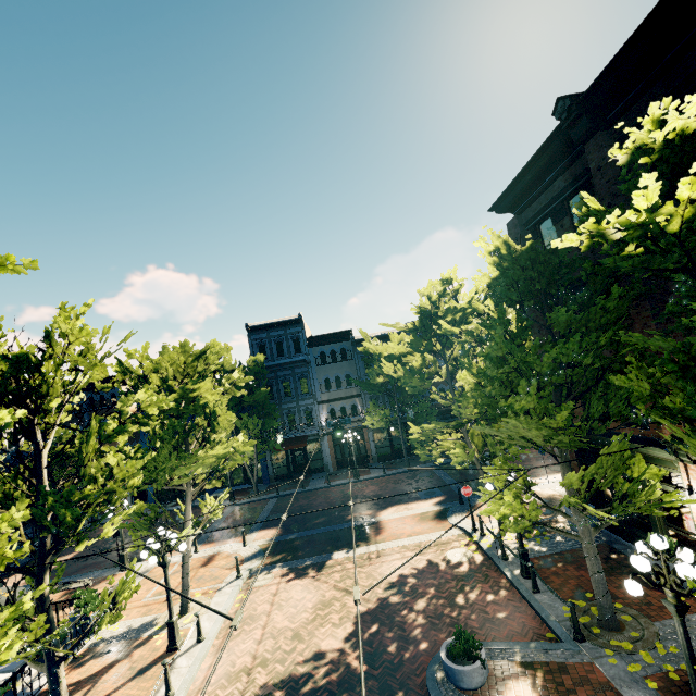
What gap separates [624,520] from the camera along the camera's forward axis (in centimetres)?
1214

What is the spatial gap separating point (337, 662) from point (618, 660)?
265 inches

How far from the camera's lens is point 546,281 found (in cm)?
828

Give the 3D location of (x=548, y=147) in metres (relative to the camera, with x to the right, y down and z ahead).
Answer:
(6.80, -6.80, 11.80)

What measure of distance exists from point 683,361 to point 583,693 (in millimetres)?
8173

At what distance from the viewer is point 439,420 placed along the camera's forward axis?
29047mm

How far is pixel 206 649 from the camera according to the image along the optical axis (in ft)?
35.1

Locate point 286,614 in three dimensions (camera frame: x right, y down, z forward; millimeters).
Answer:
(-2106, 9152, 11930)

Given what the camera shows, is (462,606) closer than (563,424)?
No

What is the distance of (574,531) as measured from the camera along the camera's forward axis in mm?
13406

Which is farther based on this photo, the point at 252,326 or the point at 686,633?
the point at 252,326

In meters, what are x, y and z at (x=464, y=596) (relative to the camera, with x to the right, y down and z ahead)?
(3.76, 7.98, 11.18)

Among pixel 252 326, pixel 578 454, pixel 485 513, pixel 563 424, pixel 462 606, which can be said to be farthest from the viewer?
pixel 252 326

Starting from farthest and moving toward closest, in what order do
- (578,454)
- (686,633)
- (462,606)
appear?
1. (578,454)
2. (462,606)
3. (686,633)

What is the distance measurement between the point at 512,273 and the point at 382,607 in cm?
1118

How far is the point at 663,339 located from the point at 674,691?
26.1 feet

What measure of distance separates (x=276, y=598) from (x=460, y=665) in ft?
24.9

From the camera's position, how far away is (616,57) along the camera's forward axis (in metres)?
8.61

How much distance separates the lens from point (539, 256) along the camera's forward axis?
8219 millimetres

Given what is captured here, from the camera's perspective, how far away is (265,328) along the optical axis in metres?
32.6

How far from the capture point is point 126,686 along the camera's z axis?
9852mm

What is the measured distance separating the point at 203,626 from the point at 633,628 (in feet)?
41.6

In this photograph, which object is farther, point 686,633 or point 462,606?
point 462,606
